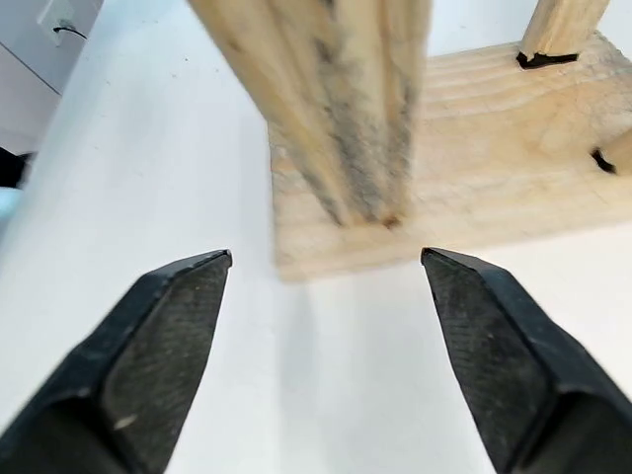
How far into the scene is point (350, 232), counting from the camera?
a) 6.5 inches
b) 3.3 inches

a)

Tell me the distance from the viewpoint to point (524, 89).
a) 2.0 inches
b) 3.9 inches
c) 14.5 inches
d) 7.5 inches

d)

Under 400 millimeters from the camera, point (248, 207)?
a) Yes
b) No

a)

